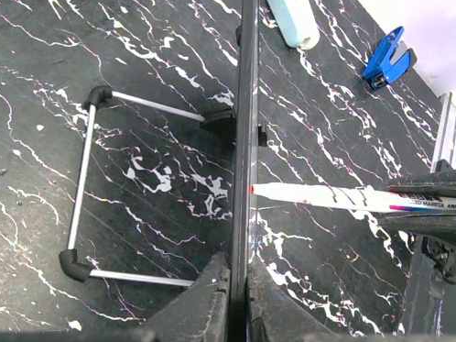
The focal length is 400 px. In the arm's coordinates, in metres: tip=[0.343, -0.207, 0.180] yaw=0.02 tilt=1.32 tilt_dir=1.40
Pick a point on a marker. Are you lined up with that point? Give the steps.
Marker: pixel (368, 200)
Spot straight below the gripper: (100, 313)
Offset right in the image ~ 0.064 m
Offset up in the image ~ 0.037 m
Image right, in the arm's axes = (cos(yaw), sin(yaw)) = (cos(0.02), sin(0.02)) = (1.000, 0.020)
Image up, in the arm's axes = (-sin(yaw), cos(yaw)) = (-0.020, 1.000)
Move = offset right * image right + offset up * image up = 0.064 * (1.000, 0.020) + 0.037 * (-0.020, 1.000) = (0.063, 0.038) m
Goal = tip + move = (0.343, -0.207) + (0.063, 0.038) = (0.406, -0.169) m
Length of the move = sqrt(0.063**2 + 0.038**2) = 0.074 m
Lined up (within 0.02 m)? 0.074 >= 0.02, so no
